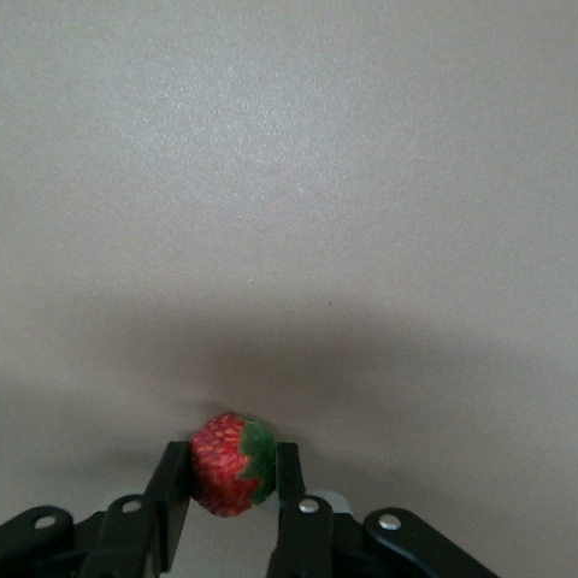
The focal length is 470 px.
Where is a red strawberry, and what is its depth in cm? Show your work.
Pixel: (229, 465)
Edge pixels: (233, 413), (233, 515)
Apparent size = 515 - 413 = 102 px
Actual size ~ 3.3 cm
Distance = focal length * actual size / apparent size = 470 * 3.3 / 102 = 15.2 cm
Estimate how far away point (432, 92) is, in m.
0.15
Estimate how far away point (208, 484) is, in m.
0.15
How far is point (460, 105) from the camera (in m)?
0.16
